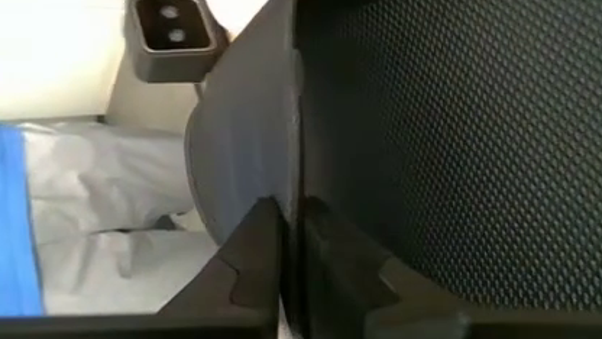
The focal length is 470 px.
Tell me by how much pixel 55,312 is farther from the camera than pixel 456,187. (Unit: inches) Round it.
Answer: 15 in
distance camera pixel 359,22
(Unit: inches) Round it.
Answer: 6 in
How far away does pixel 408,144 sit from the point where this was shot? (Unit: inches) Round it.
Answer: 6 in
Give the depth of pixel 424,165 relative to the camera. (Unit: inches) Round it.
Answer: 6 in
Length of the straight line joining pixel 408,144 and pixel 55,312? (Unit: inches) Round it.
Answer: 21 in
